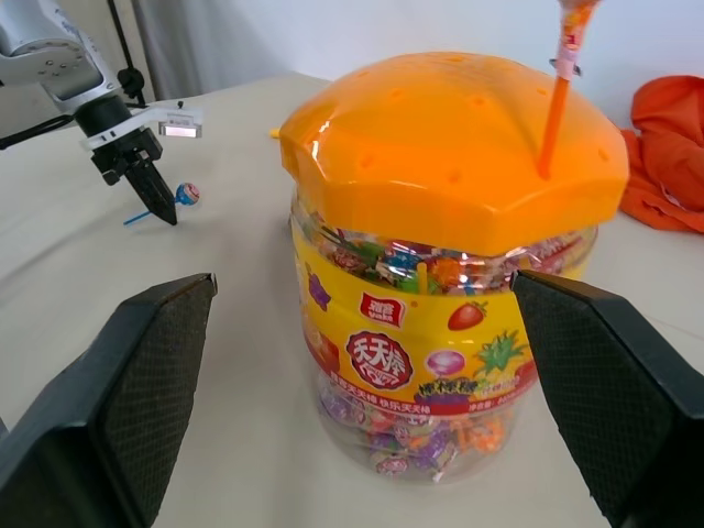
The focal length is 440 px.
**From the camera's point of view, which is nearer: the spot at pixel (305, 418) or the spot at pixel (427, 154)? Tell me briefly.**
The spot at pixel (427, 154) is the nearer one.

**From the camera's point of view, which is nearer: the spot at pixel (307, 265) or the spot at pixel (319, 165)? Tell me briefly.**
The spot at pixel (319, 165) is the nearer one.

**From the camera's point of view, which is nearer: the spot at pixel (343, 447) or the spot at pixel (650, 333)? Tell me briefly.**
The spot at pixel (650, 333) is the nearer one.

